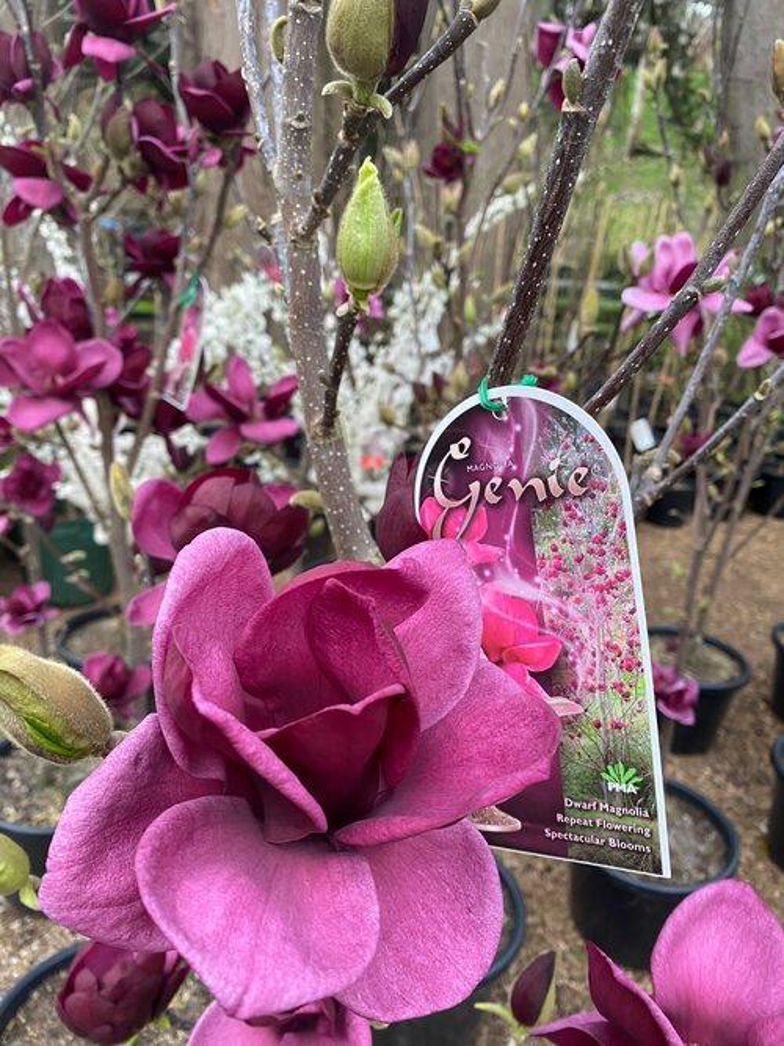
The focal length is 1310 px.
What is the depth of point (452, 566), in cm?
39.0
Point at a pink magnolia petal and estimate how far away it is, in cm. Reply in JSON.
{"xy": [256, 907], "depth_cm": 34.4}
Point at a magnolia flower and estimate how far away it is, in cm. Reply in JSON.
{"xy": [309, 784], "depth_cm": 37.2}
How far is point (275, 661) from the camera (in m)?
0.375
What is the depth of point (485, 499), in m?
0.453
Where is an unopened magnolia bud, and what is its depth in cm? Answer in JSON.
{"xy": [367, 237], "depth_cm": 43.4}
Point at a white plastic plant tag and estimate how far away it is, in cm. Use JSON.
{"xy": [557, 612], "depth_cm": 45.1}
